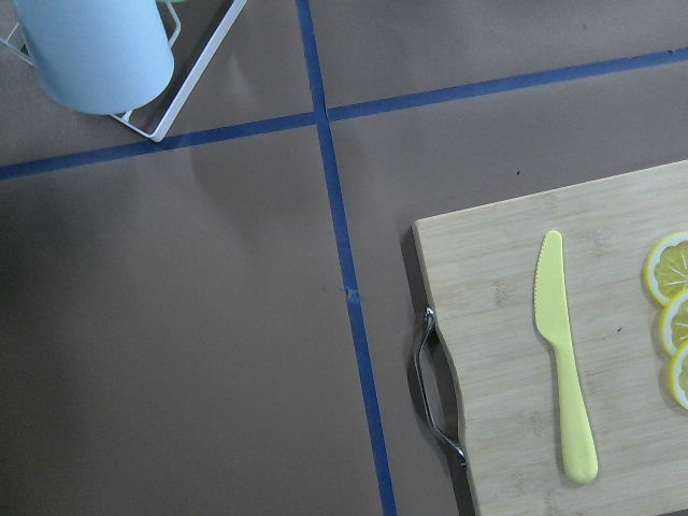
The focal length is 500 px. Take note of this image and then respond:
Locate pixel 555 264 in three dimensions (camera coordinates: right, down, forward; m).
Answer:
(0.150, 0.003, 0.356)

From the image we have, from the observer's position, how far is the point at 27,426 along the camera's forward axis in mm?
365

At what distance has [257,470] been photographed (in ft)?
1.193

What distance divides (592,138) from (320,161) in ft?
0.667

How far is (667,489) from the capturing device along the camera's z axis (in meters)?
0.353

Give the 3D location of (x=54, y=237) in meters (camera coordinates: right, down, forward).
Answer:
(-0.216, -0.018, 0.372)

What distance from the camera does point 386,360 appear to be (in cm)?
36.7

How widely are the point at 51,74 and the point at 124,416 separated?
236 millimetres

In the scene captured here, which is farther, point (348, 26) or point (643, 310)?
point (348, 26)

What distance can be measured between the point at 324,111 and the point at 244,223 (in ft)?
0.338

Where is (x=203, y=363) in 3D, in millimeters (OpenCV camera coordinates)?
(-103, 76, 367)

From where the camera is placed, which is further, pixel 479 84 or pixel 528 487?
pixel 479 84

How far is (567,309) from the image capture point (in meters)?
0.354

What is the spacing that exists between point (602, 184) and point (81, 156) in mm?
384

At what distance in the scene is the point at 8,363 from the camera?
36.7 cm

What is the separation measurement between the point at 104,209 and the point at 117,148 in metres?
0.046

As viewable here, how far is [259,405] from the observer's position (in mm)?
366

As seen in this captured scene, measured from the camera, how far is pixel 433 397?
36.5cm

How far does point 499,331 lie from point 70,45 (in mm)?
311

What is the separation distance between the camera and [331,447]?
0.364 m
